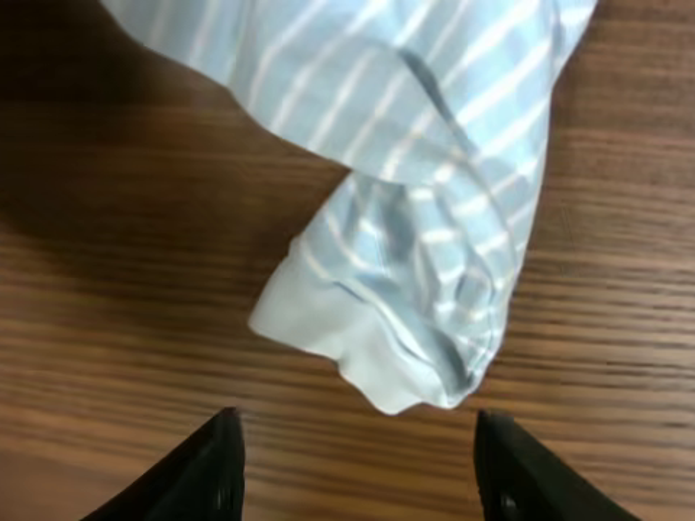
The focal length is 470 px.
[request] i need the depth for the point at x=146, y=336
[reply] Roughly 0.187 metres.
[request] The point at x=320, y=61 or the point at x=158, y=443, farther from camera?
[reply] The point at x=158, y=443 sits farther back.
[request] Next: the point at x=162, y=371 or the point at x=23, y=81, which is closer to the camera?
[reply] Should be the point at x=23, y=81.
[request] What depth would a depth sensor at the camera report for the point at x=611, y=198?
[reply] Estimated at 0.122 metres.
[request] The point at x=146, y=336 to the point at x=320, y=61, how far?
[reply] Somewhere around 0.133 metres.
